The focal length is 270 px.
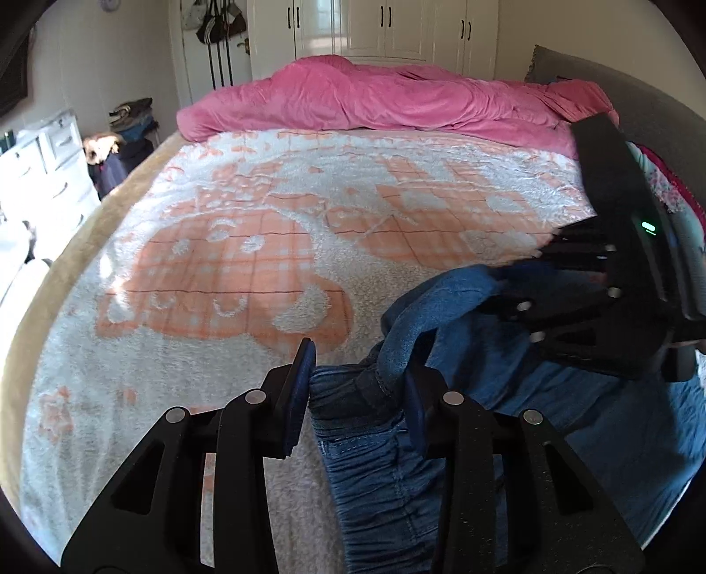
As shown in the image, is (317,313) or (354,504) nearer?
(354,504)

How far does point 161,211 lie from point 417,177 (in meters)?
0.380

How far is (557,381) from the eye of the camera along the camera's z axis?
0.455 feet

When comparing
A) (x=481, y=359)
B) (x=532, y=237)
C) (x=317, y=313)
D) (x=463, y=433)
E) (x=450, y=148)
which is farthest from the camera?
(x=450, y=148)

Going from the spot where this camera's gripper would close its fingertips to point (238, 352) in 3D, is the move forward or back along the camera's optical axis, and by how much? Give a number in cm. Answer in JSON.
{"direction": "forward", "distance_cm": 4.6}

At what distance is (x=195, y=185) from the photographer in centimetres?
36.5

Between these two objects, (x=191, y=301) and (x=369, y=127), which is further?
(x=369, y=127)

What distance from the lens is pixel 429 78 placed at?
3.046 ft

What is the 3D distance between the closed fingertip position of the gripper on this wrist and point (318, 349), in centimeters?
5.8

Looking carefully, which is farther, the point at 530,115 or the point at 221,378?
the point at 530,115

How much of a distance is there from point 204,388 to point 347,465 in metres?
0.109

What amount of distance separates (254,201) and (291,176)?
7.9cm

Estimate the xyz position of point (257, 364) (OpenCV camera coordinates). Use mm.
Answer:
(-65, 56, 172)

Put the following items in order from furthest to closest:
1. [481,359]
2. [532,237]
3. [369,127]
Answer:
[369,127] > [532,237] > [481,359]

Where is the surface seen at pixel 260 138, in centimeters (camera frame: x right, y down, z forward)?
(-17.4, -26.9, 43.7)

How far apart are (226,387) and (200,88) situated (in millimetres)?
3321

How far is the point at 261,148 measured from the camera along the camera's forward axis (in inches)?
17.25

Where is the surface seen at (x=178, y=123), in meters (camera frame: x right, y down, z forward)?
(-0.543, -0.491, 0.604)

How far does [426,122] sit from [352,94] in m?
0.197

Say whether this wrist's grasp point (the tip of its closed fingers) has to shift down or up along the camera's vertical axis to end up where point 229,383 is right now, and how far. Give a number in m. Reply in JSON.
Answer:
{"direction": "down", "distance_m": 0.033}

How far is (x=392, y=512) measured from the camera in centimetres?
9.8

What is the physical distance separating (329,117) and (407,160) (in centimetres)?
26.4

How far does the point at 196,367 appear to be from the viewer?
0.544 feet

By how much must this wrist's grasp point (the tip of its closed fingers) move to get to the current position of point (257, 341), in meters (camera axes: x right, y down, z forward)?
(-0.069, 0.008, 0.053)

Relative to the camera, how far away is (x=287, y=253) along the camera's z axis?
249 millimetres

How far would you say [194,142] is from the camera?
61.4 centimetres

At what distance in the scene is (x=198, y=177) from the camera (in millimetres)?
386
